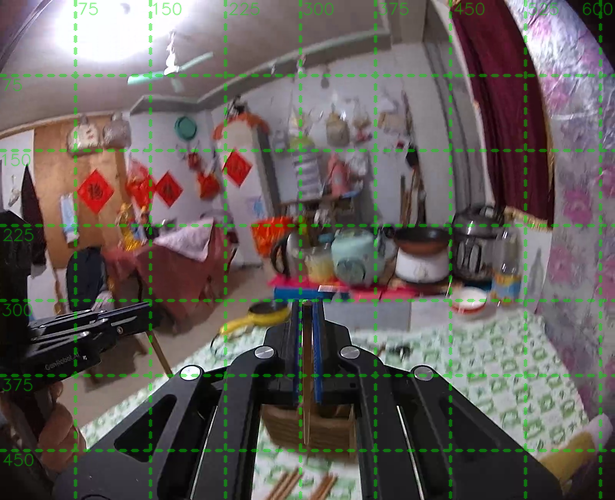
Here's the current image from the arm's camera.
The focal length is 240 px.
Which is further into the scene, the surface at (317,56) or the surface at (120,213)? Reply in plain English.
The surface at (317,56) is farther.
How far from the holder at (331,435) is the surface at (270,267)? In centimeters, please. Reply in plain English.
About 195 cm apart.
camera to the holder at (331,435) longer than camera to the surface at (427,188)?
No.
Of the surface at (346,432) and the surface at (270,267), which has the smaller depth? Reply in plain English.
The surface at (346,432) is closer to the camera.
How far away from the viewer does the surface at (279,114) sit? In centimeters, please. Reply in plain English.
Roughly 242 cm from the viewpoint.
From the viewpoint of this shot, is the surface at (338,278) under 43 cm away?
No.
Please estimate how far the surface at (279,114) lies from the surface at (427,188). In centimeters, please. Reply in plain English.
That's roughly 181 cm.
